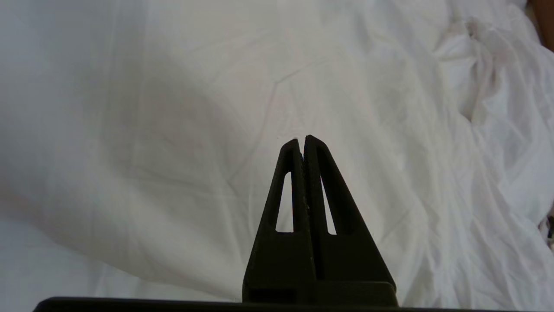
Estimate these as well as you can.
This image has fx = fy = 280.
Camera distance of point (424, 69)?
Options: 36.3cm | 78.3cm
36.3cm
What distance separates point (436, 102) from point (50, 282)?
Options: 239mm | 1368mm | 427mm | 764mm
427mm
